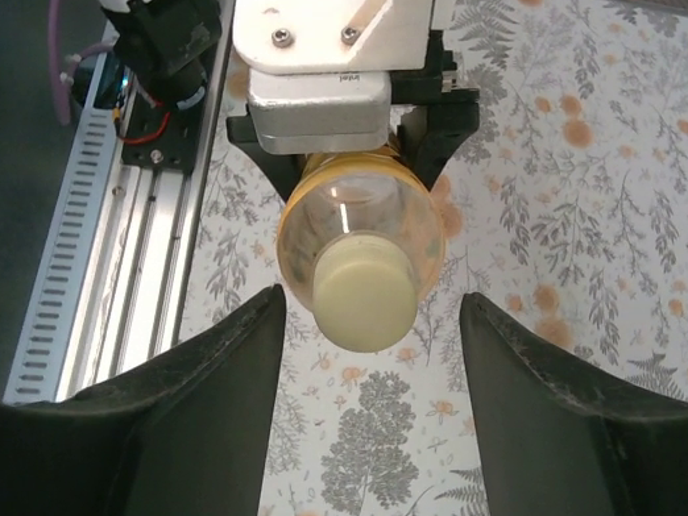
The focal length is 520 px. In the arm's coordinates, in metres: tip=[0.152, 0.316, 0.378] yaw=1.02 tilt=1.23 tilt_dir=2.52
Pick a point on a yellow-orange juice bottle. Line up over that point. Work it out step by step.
Yellow-orange juice bottle: pixel (356, 219)
Going straight down, the gripper lands at: (372, 302)
Gap right in the image ≈ -0.004 m
Gap up in the image ≈ 0.031 m
Image right, in the arm's axes = (cos(yaw), sin(yaw)) = (cos(1.02), sin(1.02)) = (0.523, 0.852)
Image up, in the arm's axes = (-sin(yaw), cos(yaw)) = (-0.852, 0.523)
Move = gap right × image right + gap up × image up = -0.004 × (0.523, 0.852) + 0.031 × (-0.852, 0.523) = (-0.029, 0.013) m
Goal = tip + move = (0.152, 0.316) + (-0.029, 0.013) = (0.123, 0.329) m
Length of the move = √((-0.029)² + 0.013²) = 0.032 m
Lined up before moving (within 0.02 m)? 0.032 ≥ 0.02, so no
